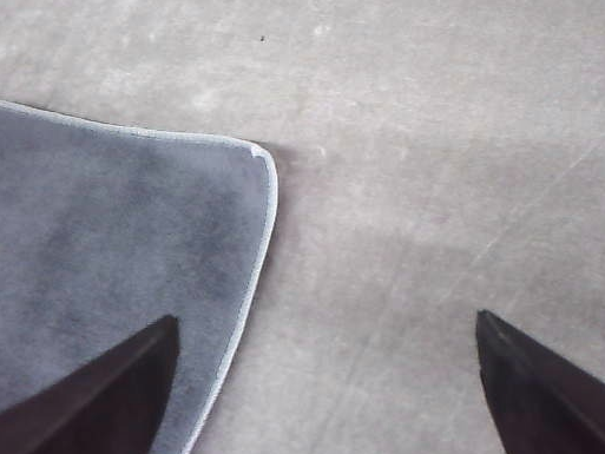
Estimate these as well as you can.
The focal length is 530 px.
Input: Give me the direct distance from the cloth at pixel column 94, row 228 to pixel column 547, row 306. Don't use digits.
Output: ten inches
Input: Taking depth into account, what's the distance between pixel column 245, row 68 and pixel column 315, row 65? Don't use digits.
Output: two inches
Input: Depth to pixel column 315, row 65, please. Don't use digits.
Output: thirteen inches
